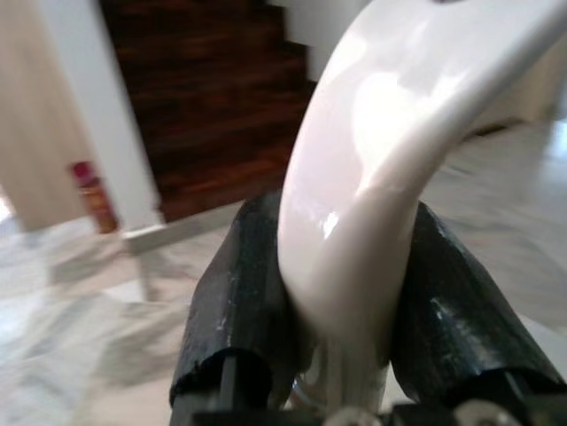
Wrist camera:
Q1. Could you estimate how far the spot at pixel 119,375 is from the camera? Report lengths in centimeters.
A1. 91.5 centimetres

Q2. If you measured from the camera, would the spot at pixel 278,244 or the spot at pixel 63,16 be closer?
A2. the spot at pixel 278,244

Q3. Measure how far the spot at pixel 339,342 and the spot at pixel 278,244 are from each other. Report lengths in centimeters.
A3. 2.0 centimetres

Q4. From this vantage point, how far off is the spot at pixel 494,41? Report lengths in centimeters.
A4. 6.3 centimetres

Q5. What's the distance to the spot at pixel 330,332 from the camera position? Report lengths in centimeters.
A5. 6.1 centimetres

